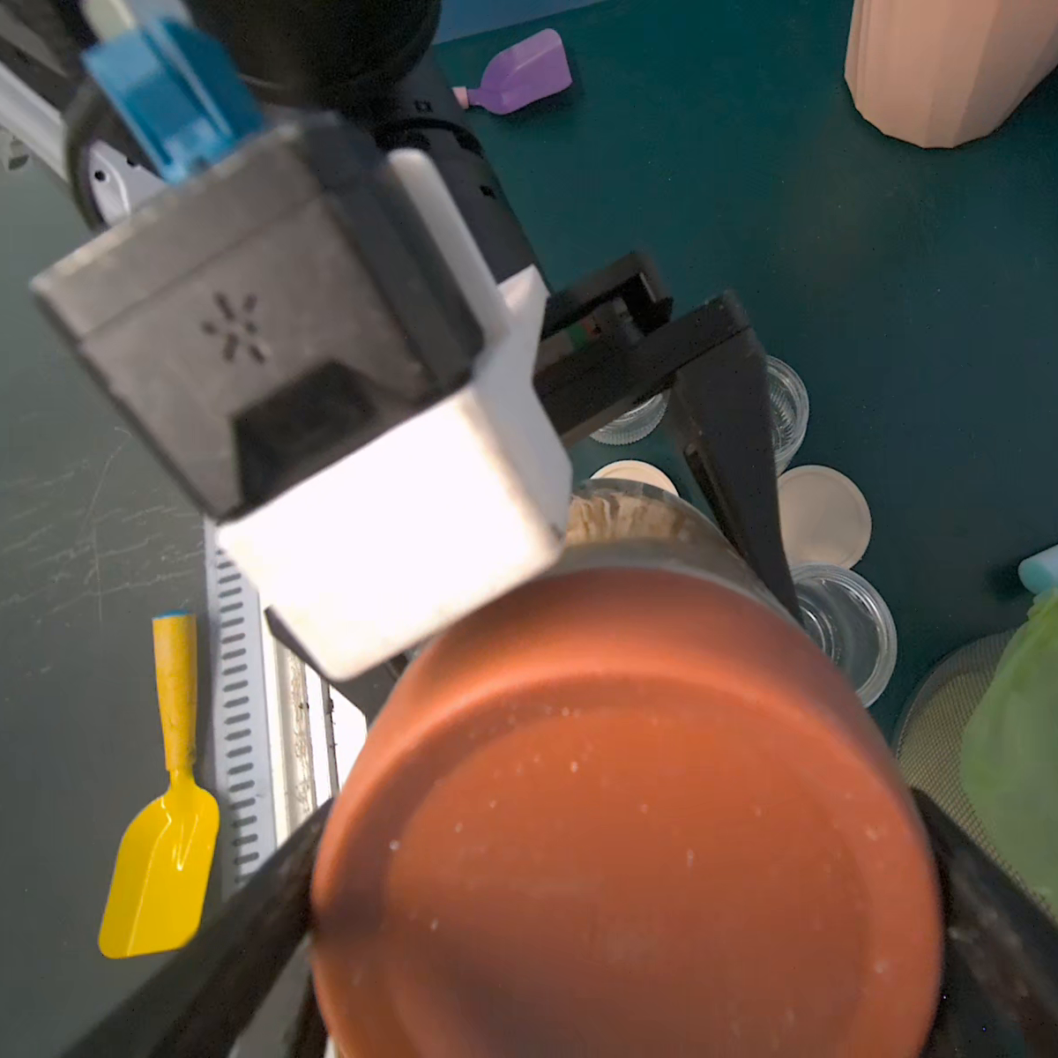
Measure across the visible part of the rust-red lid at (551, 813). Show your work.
Real size ≈ 7.0 cm
Endpoints: (333, 813), (914, 813)
Size in pixels = 914 − 333 = 581 px
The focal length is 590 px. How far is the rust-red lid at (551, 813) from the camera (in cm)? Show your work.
Depth = focal length × real size ÷ size in pixels = 590 × 7.0 ÷ 581 = 7.1 cm
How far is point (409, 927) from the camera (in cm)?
7.5
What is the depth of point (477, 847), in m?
0.072
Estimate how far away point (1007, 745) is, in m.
0.215
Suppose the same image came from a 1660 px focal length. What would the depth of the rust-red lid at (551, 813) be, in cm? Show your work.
Depth = focal length × real size ÷ size in pixels = 1660 × 7.0 ÷ 581 = 20.0 cm
